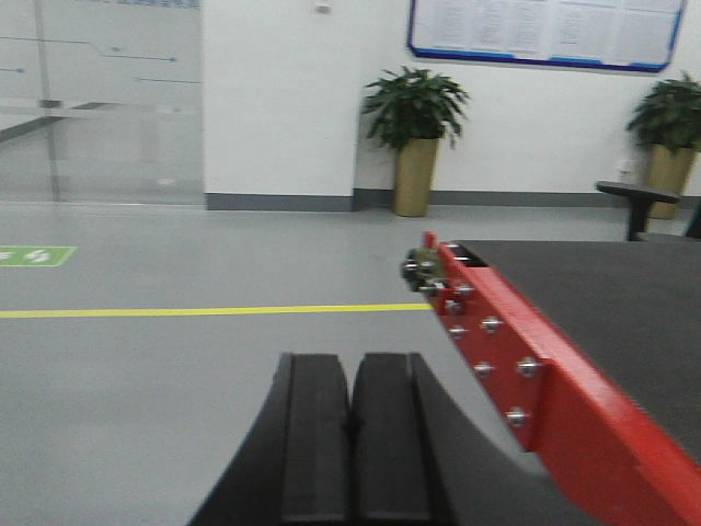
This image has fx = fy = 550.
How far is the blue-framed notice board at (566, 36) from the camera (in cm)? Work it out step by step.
Physical size ~ 181.4 cm
Endpoints: (408, 36), (676, 36)
Size in pixels = 676 - 408 = 268 px
Depth = focal length * physical size / size in pixels = 550 * 181.4 / 268 = 372.3 cm
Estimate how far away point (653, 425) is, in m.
0.411
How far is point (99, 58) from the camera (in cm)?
312.1
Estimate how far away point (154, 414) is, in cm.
152.1
